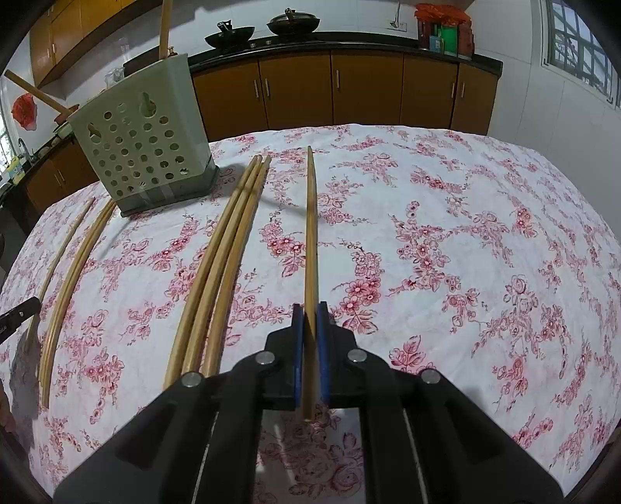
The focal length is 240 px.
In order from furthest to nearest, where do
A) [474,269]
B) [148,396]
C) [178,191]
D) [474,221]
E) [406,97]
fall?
[406,97]
[178,191]
[474,221]
[474,269]
[148,396]

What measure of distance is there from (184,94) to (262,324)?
0.199 metres

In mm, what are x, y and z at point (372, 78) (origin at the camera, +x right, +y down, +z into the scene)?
(354, -965, 1028)

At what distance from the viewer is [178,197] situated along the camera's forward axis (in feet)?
0.720

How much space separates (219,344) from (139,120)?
0.644 ft

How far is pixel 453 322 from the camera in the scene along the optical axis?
0.390ft

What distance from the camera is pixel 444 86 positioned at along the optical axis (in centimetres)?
101.2

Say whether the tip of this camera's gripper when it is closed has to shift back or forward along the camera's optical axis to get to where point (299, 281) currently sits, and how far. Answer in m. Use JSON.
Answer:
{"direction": "forward", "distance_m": 0.019}

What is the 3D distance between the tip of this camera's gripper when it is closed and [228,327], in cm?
4.9

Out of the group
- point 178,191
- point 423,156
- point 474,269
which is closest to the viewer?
point 474,269

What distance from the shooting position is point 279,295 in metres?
0.143

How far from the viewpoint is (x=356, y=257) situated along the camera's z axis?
0.158m

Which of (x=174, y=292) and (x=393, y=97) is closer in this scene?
(x=174, y=292)

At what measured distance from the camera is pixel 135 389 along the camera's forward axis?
101mm

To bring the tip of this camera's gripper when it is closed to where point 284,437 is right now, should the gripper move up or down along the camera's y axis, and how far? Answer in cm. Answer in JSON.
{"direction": "down", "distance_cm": 5.2}

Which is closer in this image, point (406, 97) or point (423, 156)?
point (423, 156)

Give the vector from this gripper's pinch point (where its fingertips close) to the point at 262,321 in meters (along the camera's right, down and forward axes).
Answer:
(-0.028, 0.003, 0.003)

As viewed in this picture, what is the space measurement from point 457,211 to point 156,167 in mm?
287

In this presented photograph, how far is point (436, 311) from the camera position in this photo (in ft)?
0.411

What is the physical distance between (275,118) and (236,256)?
1301 millimetres

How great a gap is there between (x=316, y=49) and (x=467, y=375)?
137.8 cm

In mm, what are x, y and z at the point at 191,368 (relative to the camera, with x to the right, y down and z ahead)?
(-66, 65, 111)

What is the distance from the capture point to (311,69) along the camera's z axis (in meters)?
0.986

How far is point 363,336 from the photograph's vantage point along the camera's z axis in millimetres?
121

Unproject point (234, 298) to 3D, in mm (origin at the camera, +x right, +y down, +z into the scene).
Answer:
(-47, 28, 143)

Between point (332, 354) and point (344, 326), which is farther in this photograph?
point (344, 326)
